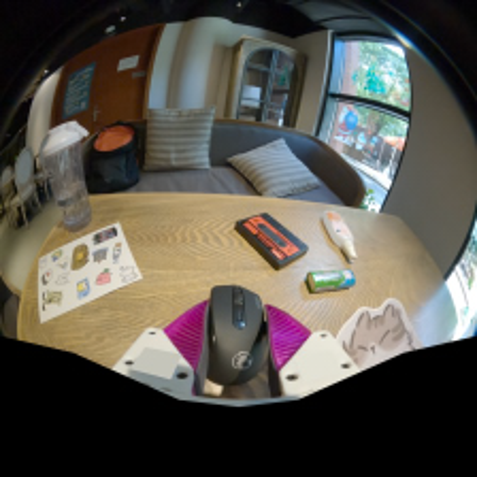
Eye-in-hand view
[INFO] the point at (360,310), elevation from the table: 0 inches
